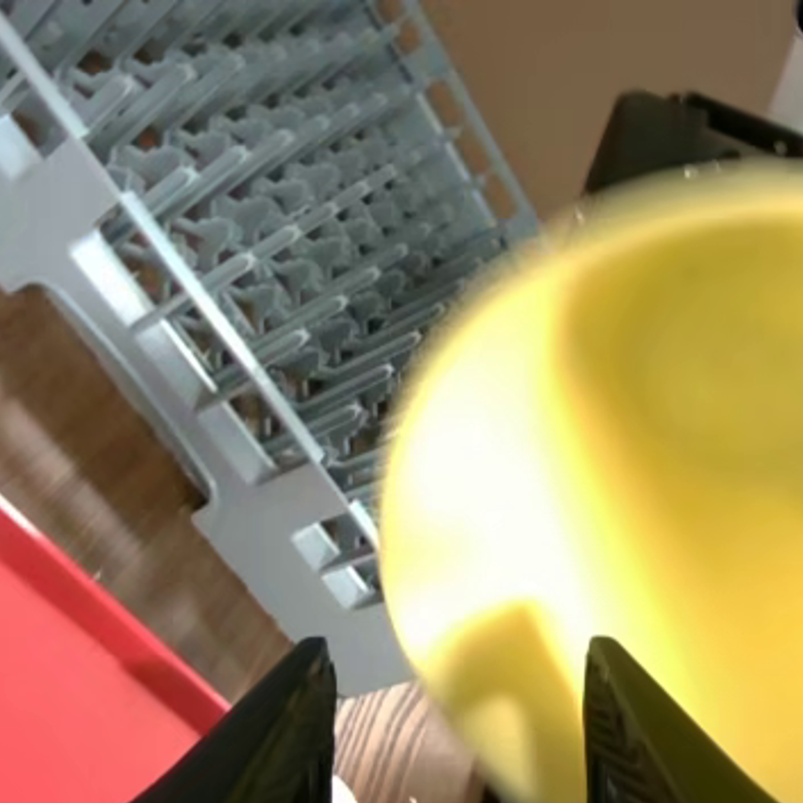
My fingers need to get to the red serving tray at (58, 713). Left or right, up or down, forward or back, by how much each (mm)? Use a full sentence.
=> The arm brings its fingertips to the red serving tray at (58, 713) by translating the gripper 185mm left, 198mm down and 168mm forward.
